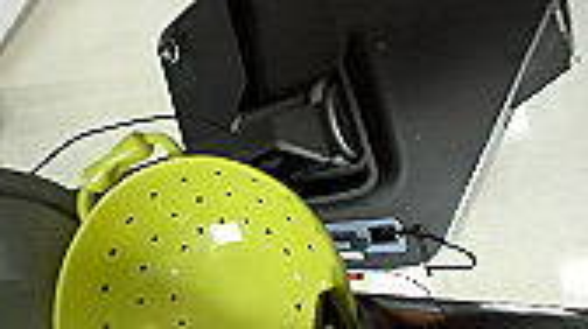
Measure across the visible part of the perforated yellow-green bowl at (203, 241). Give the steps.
True size ≈ 12.1 cm
Endpoints: (75, 241), (327, 241)
Size in pixels = 327 − 75 = 252 px
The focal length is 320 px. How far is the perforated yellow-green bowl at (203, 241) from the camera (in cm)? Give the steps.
Distance from the camera = focal length × true size ÷ size in pixels = 320 × 12.1 ÷ 252 = 15.4 cm
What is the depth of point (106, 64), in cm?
124.2
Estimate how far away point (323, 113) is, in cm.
38.8
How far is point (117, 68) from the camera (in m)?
1.206
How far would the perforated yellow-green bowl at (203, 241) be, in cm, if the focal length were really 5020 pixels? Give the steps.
Distance from the camera = focal length × true size ÷ size in pixels = 5020 × 12.1 ÷ 252 = 241.0 cm
